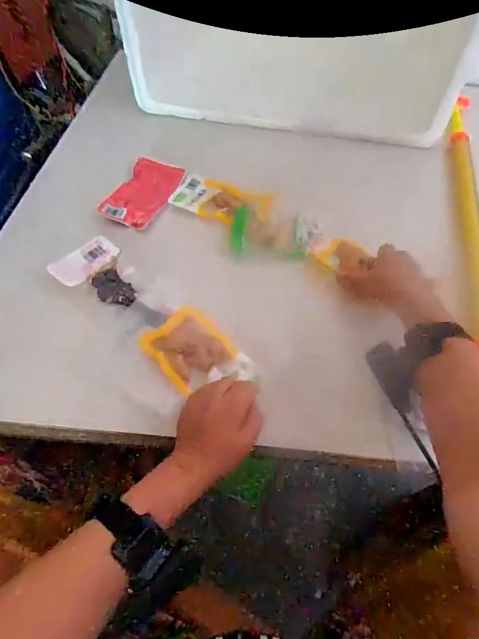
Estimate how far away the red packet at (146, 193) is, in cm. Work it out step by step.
Opposite edges: (167, 164), (117, 223)
Physical size ≈ 11.4 cm
Size in the image = √((167 − 117)² + (223 − 164)²) = 77 px
Focal length ≈ 400 px
Distance = focal length × physical size / size in the image = 400 × 11.4 / 77 = 59.2 cm
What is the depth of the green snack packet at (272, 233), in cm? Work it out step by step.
Opposite edges: (230, 220), (318, 240)
Physical size ≈ 12.6 cm
Size in the image = √((318 − 230)² + (240 − 220)²) = 90 px
Distance = focal length × physical size / size in the image = 400 × 12.6 / 90 = 56.0 cm
